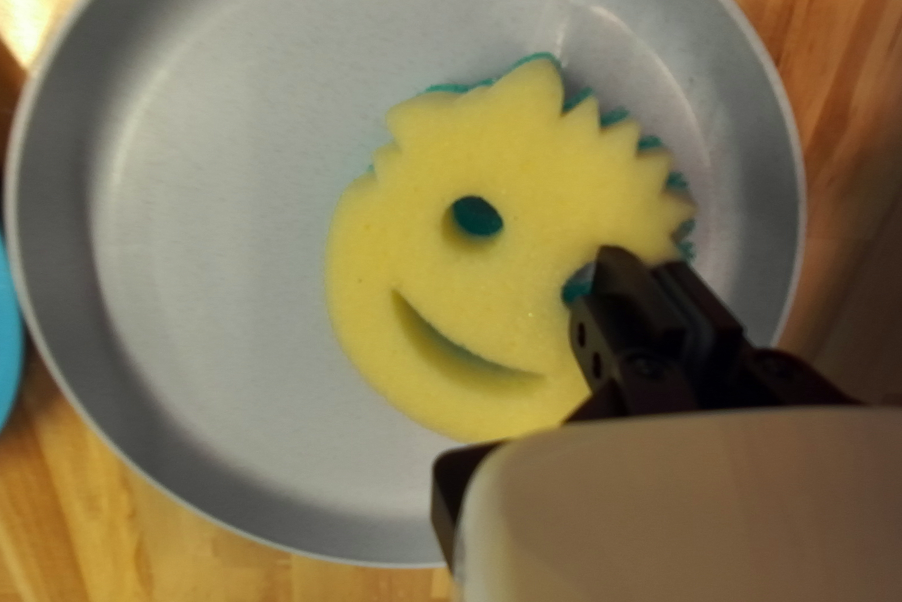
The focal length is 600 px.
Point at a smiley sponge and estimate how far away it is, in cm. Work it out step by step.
Position in the image: (513, 182)
Edge pixels: (390, 402), (591, 96)
Apparent size = sqrt((591 - 390)^2 + (402 - 96)^2) = 366 px
Real size: about 9.7 cm
Depth = focal length * real size / apparent size = 600 * 9.7 / 366 = 15.9 cm
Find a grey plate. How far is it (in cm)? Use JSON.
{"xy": [197, 136], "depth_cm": 18.9}
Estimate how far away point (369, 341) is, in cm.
16.8
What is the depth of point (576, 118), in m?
0.140
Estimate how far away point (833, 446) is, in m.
0.073
